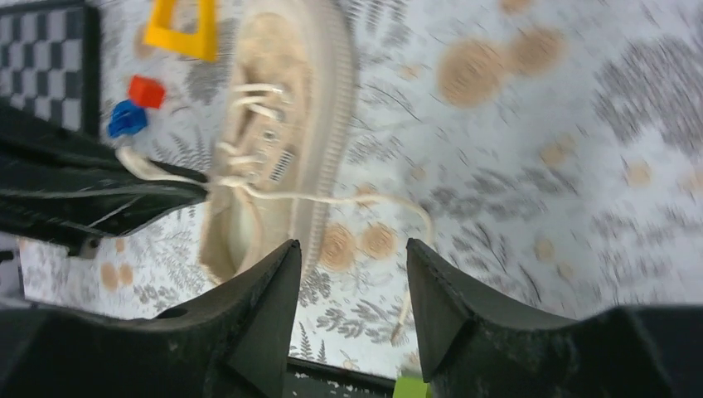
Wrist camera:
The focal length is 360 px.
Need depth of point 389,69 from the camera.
That's 0.275 m.
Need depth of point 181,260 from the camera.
That's 0.405 m.
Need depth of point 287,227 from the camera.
That's 0.272 m.
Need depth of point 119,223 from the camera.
That's 0.244 m.
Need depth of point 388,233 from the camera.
That's 0.287 m.
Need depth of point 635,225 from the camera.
That's 0.213 m.
